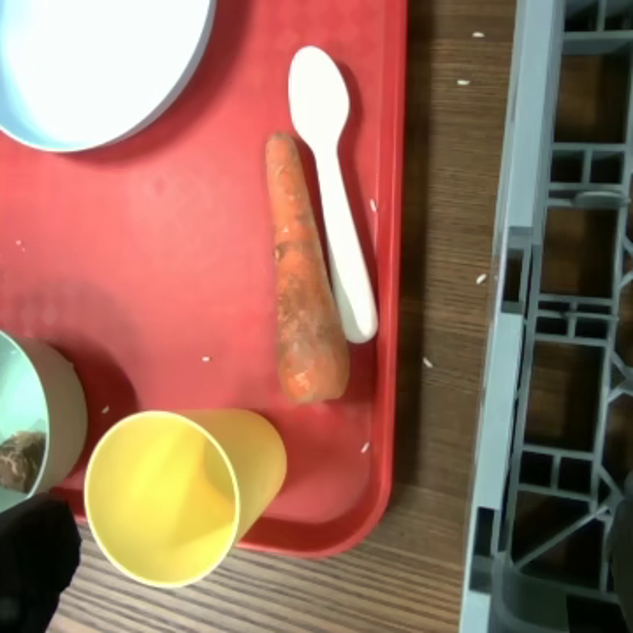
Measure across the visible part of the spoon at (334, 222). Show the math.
True size ≈ 15.9 cm
Edges: (312, 45), (349, 342)
Size in pixels = √((349 − 312)² + (342 − 45)²) = 299 px
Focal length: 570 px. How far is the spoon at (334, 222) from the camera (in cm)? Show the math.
Depth = focal length × true size / size in pixels = 570 × 15.9 / 299 = 30.3 cm
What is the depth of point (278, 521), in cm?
31.5
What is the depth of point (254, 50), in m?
0.33
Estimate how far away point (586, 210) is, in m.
0.27
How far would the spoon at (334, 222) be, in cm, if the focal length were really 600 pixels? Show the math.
Depth = focal length × true size / size in pixels = 600 × 15.9 / 299 = 31.9 cm
